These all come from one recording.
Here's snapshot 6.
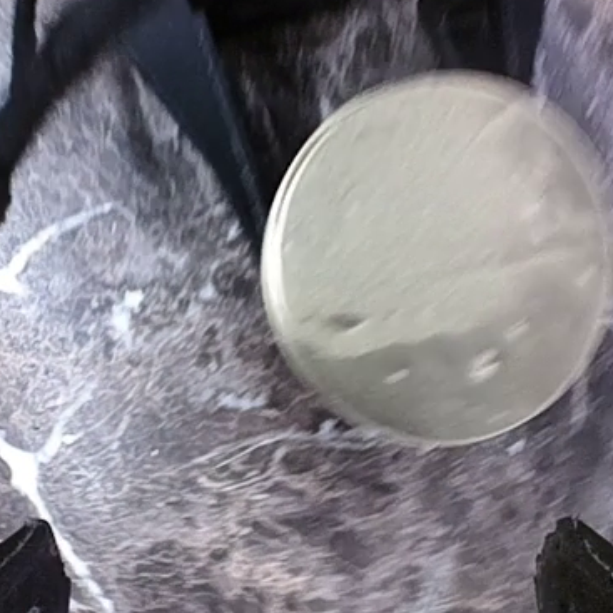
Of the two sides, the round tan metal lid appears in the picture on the right.
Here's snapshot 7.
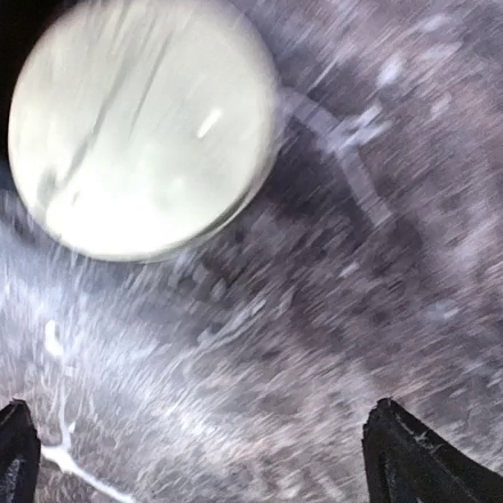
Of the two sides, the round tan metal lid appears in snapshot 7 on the left.
